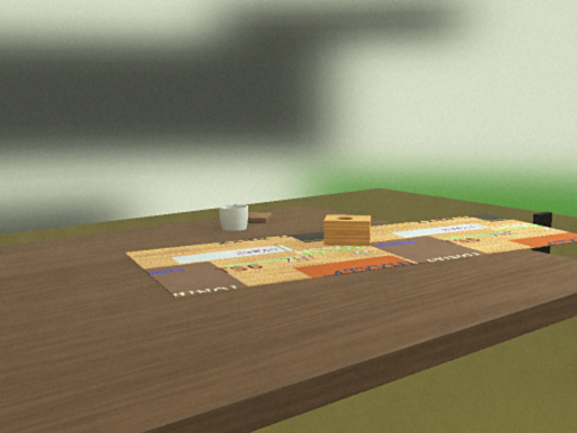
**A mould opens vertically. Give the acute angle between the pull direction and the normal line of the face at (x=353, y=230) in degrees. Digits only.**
90

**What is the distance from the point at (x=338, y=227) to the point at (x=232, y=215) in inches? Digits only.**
7.4

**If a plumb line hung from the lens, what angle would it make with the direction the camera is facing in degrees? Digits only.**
80

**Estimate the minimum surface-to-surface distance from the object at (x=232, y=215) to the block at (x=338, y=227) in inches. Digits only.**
5.5

